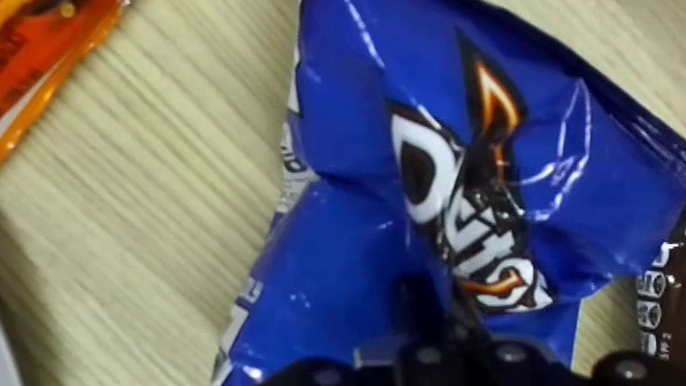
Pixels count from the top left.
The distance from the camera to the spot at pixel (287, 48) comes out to twenty centimetres.
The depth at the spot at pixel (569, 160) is fifteen centimetres.
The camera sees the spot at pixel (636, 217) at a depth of fifteen centimetres.
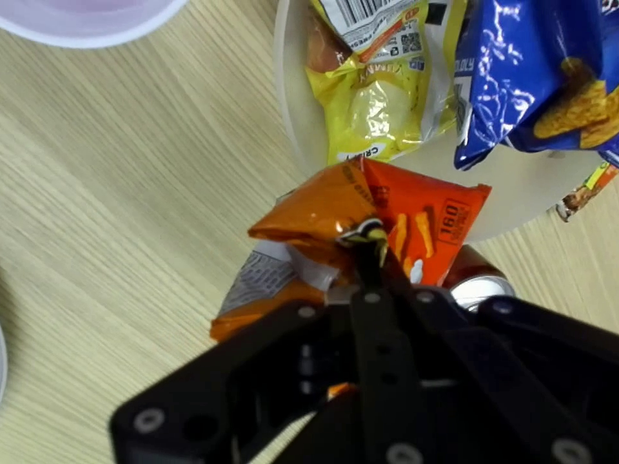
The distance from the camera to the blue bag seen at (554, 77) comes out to twenty-one centimetres.
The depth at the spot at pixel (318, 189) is sixteen centimetres.
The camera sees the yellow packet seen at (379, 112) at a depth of twenty-five centimetres.
